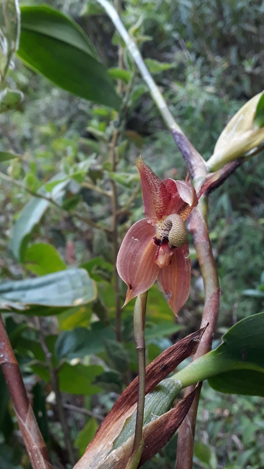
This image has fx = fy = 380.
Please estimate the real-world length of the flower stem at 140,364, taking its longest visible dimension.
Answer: 1.9 in
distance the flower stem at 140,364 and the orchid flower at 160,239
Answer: 1.5 in
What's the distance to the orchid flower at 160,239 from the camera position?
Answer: 4.8 in
